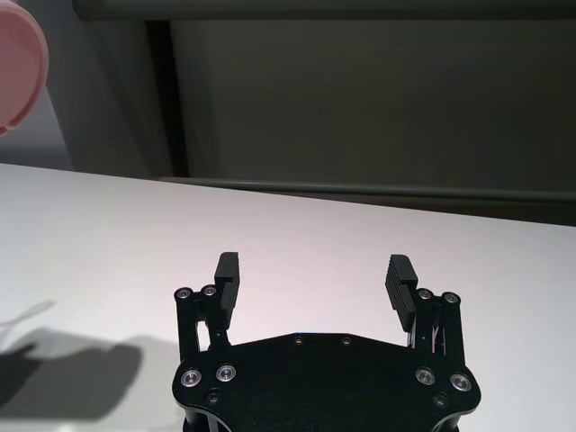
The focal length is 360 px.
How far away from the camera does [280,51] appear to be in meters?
0.81

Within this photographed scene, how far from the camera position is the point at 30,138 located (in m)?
0.60

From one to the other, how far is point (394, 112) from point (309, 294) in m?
0.68

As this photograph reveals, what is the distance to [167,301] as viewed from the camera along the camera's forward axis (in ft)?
1.01

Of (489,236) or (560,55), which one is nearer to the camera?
(489,236)

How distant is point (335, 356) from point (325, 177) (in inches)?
34.41

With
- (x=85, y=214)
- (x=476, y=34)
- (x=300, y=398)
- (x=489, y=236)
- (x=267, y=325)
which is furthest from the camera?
(x=476, y=34)

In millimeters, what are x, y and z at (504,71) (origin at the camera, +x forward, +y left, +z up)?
(782, -477, 330)

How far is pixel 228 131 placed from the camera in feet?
3.03

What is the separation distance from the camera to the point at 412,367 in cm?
10.8

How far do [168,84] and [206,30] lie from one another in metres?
0.18

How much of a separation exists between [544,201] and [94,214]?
83.0 cm

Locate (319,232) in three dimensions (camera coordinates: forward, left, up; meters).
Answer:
(0.400, -0.032, -0.014)

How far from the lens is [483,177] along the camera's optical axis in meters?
0.92

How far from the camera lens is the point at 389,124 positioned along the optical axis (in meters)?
0.87

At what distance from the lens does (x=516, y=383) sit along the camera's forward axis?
23.6 cm

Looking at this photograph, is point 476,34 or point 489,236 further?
point 476,34

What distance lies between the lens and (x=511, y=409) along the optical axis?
0.726ft

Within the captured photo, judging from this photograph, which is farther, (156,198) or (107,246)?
(156,198)

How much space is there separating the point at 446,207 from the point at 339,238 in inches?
21.97

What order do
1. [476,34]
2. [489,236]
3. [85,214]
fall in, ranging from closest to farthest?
[489,236] → [85,214] → [476,34]

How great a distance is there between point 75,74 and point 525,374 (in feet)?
2.44

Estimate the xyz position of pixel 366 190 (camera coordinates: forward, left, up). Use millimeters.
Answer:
(775, -167, 64)
